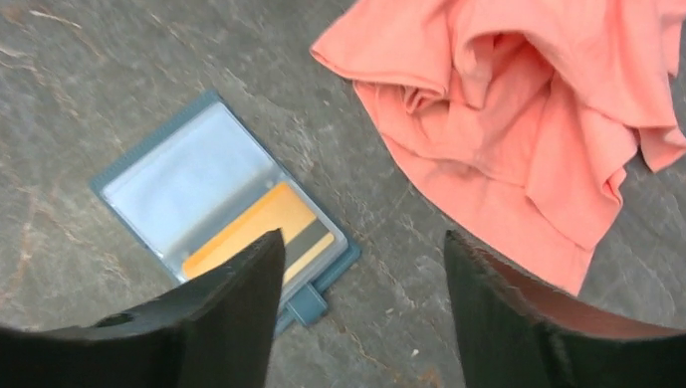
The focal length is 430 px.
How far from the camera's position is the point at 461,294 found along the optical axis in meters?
0.125

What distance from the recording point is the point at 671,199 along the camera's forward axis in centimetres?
33.2

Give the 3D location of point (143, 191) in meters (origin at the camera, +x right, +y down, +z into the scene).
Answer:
(-0.128, -0.002, 0.285)

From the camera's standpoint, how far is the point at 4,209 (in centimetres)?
28.8

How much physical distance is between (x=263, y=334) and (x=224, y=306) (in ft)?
0.120

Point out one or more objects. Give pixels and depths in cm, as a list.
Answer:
- cloth [531,80]: 31.6 cm

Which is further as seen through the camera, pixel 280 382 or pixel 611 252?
pixel 611 252

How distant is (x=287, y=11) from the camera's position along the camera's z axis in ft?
1.086

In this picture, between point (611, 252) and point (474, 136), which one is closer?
point (474, 136)

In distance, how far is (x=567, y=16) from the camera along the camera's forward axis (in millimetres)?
290

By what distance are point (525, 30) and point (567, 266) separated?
17.0cm

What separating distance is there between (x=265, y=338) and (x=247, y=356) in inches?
0.70

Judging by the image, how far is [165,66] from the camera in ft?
1.033

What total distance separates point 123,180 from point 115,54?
0.319 feet

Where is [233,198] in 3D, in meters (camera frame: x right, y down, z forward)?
(-0.072, 0.003, 0.289)

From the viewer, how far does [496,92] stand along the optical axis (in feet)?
0.981

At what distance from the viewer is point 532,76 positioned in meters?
0.316

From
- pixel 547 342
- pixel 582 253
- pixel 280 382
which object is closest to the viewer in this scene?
pixel 547 342
